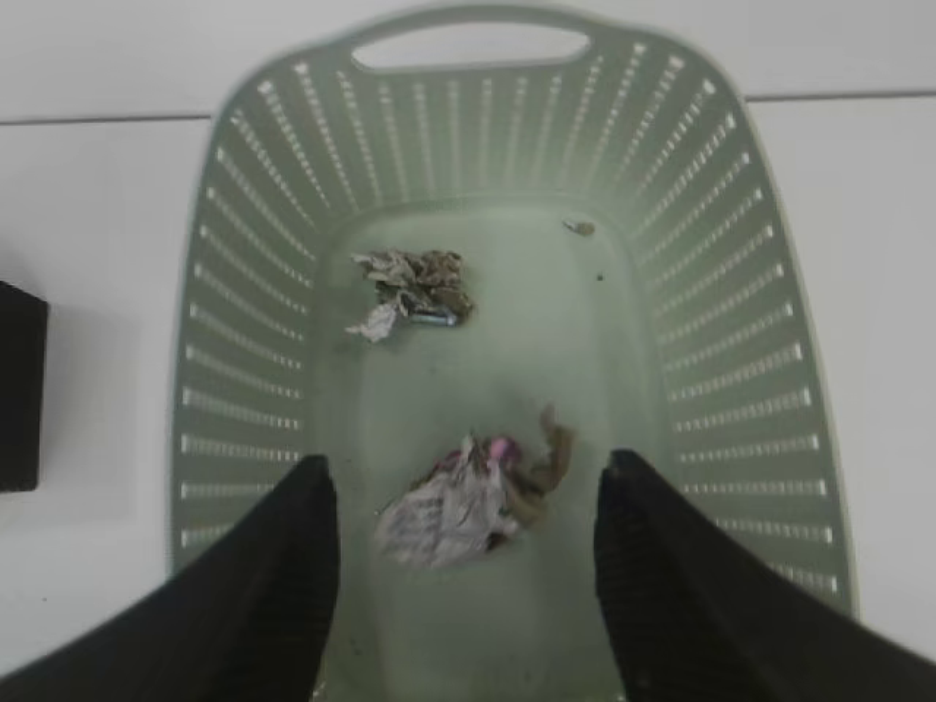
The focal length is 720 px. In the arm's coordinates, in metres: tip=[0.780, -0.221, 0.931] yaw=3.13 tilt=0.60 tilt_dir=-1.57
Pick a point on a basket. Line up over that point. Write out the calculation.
Basket: at (661, 325)
Going straight down, the gripper lands at: (461, 462)
Gap right in the picture ≈ 0.071 m
Gap up in the picture ≈ 0.047 m
Picture right, in the arm's axes = (cos(yaw), sin(yaw)) = (cos(3.13), sin(3.13)) = (-1.000, 0.012)
Picture up, in the arm's axes = (-sin(yaw), cos(yaw)) = (-0.012, -1.000)
Move = gap right × picture right + gap up × picture up = 0.071 × (-1.000, 0.012) + 0.047 × (-0.012, -1.000) = (-0.072, -0.046) m
Goal = tip + move = (0.780, -0.221) + (-0.072, -0.046) = (0.708, -0.267) m
Distance to move = √((-0.072)² + (-0.046)²) = 0.085 m
Lined up before moving (within 0.02 m)? 0.085 ≥ 0.02, so no
